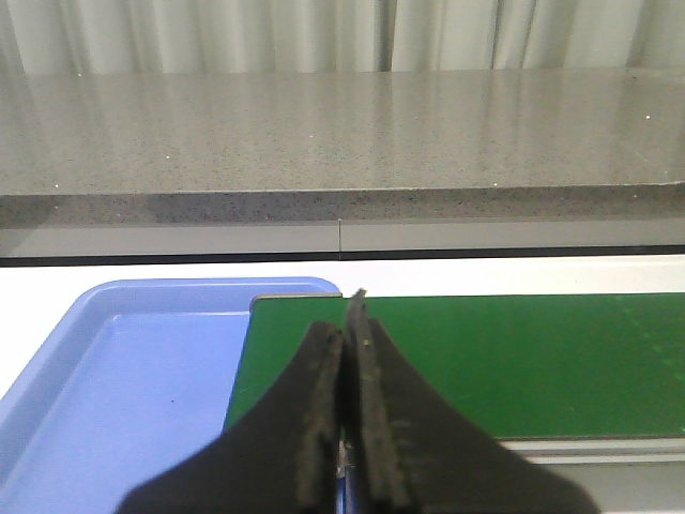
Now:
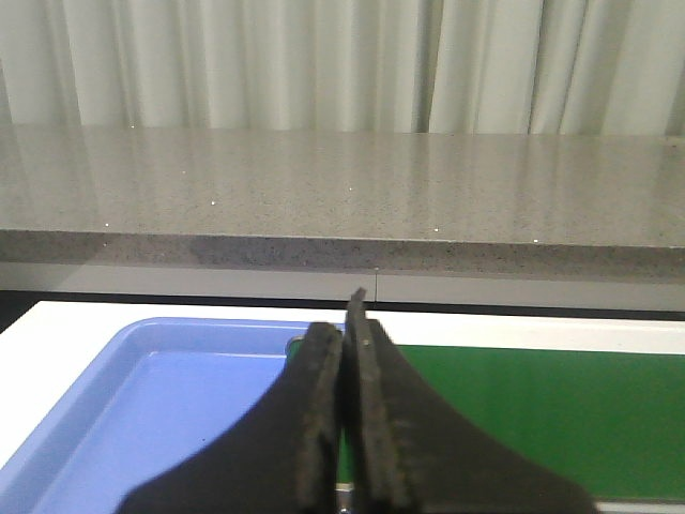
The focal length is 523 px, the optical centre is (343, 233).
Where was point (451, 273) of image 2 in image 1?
[413, 220]
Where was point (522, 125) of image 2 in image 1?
[485, 60]
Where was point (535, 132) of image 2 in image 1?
[498, 67]
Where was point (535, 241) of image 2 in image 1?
[495, 185]
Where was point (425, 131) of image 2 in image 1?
[387, 69]
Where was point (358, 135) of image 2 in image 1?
[318, 76]
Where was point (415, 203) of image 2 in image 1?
[377, 150]
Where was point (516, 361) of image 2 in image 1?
[474, 307]
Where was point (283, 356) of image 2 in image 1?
[247, 312]
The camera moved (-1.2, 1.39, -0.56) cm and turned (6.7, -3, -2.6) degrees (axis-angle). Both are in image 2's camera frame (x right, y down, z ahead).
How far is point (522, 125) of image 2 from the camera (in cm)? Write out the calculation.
Same point in image 1: (485, 60)
Lens distortion: small
With the camera's turn undone = (485, 60) rotated by (-6.7, 3, 2.6) degrees = (516, 130)
Shift in x = 516 − 522 = -6 px, too small to triangulate
Depth by eye ≈ 114.6 cm
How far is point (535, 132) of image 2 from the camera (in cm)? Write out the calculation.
Same point in image 1: (498, 67)
Lens distortion: small
With the camera's turn undone = (498, 67) rotated by (-6.7, 3, 2.6) degrees = (529, 138)
Shift in x = 529 − 535 = -6 px, too small to triangulate
Depth by eye ≈ 114.9 cm
